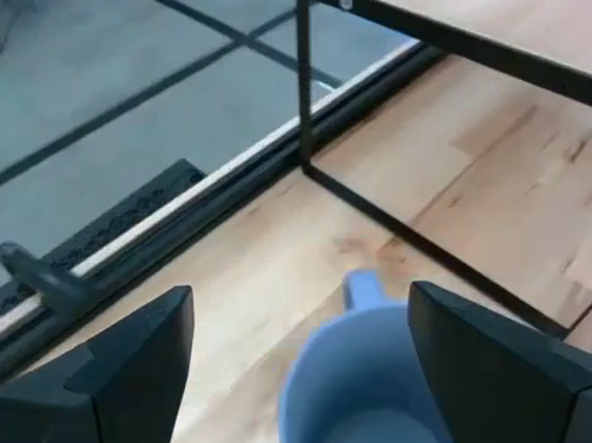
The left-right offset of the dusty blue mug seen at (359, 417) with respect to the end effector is 4.1 centimetres to the right.
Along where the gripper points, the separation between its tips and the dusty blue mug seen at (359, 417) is 8.6 centimetres.
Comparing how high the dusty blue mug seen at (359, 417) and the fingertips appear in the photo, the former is lower.
